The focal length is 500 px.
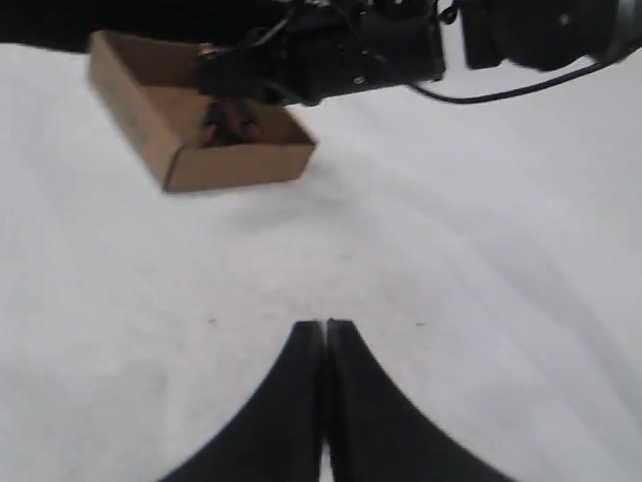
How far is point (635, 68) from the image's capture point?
728 mm

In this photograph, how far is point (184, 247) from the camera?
34.9 centimetres

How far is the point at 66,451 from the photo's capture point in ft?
0.804

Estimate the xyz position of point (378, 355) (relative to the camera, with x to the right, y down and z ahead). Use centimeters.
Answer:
(4.1, 8.2, 35.9)

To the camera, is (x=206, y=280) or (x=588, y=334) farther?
(x=588, y=334)

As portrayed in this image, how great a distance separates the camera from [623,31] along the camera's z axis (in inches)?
11.02

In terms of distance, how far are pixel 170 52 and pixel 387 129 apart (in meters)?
0.246

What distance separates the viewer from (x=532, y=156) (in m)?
0.673

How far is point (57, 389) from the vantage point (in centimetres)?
26.0

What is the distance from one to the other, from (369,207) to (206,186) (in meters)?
0.154

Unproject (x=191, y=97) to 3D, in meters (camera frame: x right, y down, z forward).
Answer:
(-0.130, -0.144, 0.494)

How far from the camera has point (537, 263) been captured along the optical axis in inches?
20.25

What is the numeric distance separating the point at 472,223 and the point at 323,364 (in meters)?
0.442

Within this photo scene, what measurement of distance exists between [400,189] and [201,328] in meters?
0.265

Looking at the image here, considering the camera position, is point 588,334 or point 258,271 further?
point 588,334

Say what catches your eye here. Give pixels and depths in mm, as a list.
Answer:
- white cloth (483, 251): 491 mm

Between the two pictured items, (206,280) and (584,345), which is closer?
(206,280)

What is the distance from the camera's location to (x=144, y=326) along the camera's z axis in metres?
0.301
